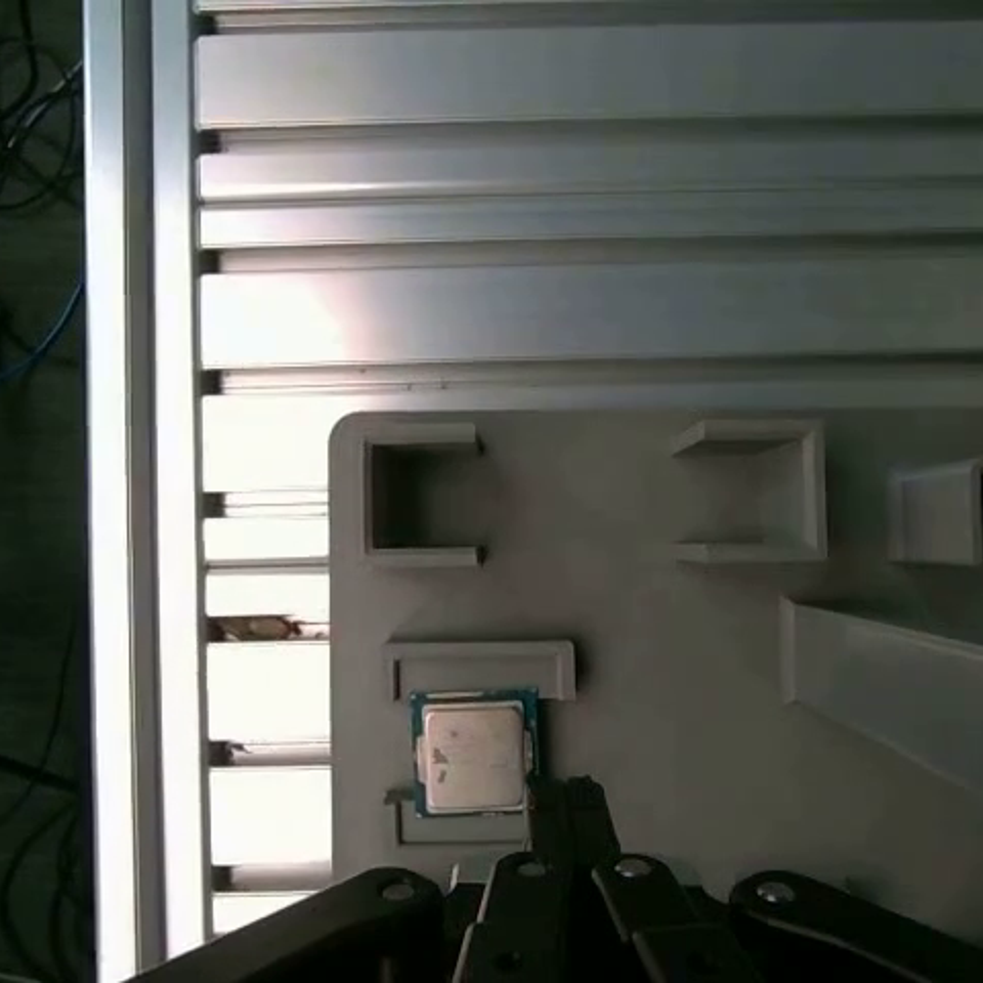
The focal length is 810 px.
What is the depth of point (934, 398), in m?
0.262
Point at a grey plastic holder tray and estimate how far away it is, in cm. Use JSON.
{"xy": [580, 510], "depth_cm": 25.4}
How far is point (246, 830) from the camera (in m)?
0.259
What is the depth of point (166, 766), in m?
0.259
